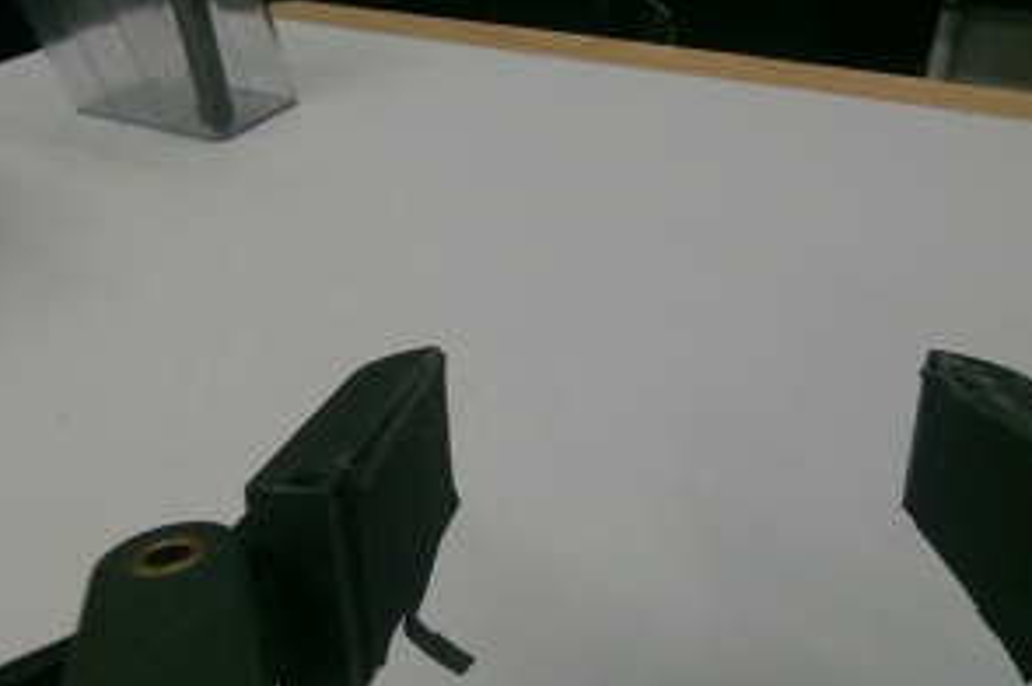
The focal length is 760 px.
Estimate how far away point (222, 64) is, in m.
0.385
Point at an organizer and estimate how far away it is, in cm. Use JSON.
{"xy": [159, 47], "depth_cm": 36.8}
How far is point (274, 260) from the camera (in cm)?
30.2
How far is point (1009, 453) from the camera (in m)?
0.081
